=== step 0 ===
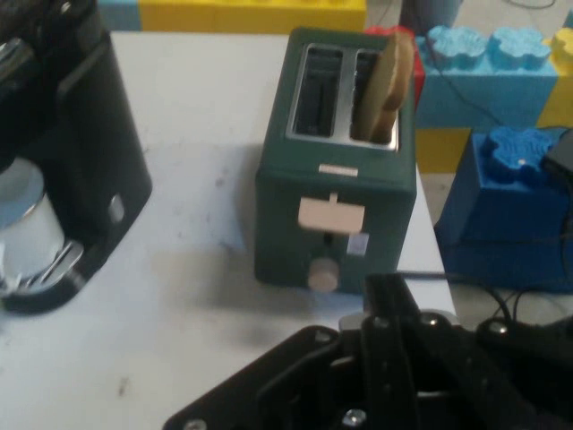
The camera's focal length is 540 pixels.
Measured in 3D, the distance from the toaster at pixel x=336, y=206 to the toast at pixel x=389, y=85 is 10.4 cm.
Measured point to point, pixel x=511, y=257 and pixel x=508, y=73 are 40.4 cm apart.
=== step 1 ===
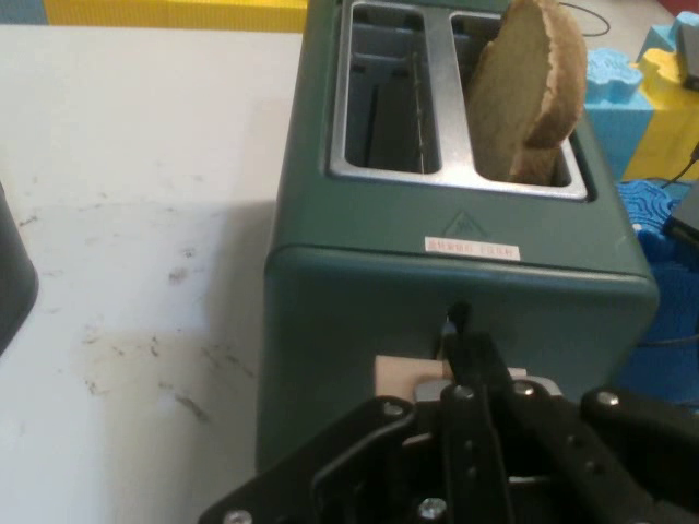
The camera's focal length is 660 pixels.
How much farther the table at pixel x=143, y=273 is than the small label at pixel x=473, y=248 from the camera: 18.5 cm.
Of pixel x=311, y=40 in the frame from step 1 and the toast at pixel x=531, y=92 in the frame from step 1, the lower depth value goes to the toast at pixel x=531, y=92 in the frame from step 1.
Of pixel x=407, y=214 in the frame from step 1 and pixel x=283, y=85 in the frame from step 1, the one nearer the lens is pixel x=407, y=214 in the frame from step 1.
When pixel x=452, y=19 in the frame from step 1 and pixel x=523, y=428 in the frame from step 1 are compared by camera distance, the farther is pixel x=452, y=19 in the frame from step 1.
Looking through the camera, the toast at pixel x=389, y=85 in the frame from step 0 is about 42.4 cm away.
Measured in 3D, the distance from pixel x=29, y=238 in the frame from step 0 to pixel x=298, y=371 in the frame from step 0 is 39.9 cm.
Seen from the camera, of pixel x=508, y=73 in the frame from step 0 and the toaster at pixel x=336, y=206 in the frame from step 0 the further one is pixel x=508, y=73 in the frame from step 0.
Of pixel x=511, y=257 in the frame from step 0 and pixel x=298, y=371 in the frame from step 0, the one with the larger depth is pixel x=511, y=257 in the frame from step 0.
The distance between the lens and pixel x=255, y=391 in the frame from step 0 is 11.2 cm.
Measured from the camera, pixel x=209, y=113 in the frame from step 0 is 69.5 cm away.
